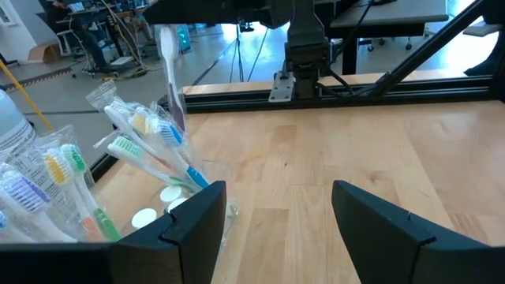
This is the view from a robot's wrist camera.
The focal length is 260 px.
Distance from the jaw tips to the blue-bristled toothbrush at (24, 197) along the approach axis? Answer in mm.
43 millimeters.

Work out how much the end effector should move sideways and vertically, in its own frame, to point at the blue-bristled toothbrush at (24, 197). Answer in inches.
6.2 inches left, 1.3 inches down.

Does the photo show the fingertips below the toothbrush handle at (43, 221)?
Nope.

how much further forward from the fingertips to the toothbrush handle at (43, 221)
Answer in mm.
49 millimeters.

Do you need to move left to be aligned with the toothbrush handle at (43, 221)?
Yep.

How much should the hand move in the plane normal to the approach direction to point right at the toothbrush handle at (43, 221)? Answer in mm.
156 millimeters left, 54 millimeters down.

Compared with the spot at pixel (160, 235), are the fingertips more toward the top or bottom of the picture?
Top.

